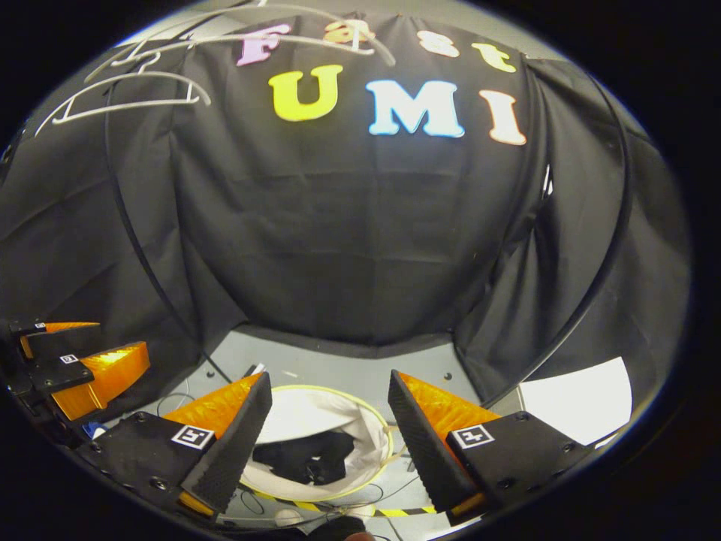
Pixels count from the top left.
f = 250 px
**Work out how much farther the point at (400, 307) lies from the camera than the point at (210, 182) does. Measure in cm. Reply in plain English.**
The point at (400, 307) is farther by 28.6 centimetres.

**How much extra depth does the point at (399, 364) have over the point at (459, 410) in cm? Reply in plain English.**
90.6 centimetres behind.

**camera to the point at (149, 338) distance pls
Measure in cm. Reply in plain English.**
It's roughly 62.6 centimetres from the lens.

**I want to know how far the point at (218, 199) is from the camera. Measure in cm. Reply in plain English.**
80.4 centimetres or so.

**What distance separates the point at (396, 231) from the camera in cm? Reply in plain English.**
The point at (396, 231) sits about 89.1 centimetres away.

